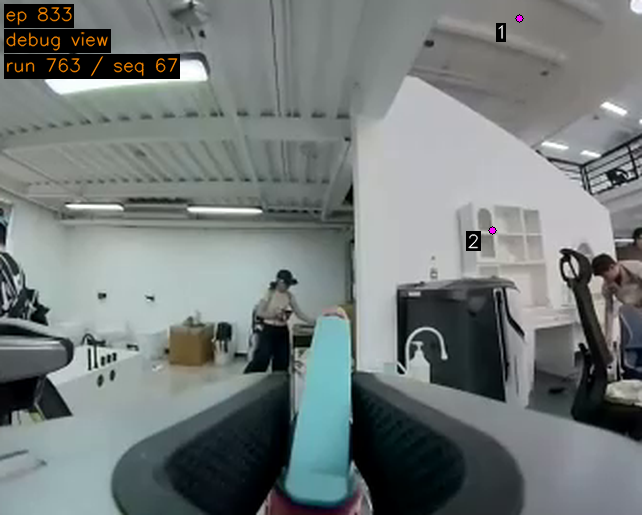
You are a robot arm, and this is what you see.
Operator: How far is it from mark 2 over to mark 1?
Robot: 5.44 m.
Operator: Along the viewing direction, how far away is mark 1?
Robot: 4.26 m.
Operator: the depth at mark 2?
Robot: 2.86 m.
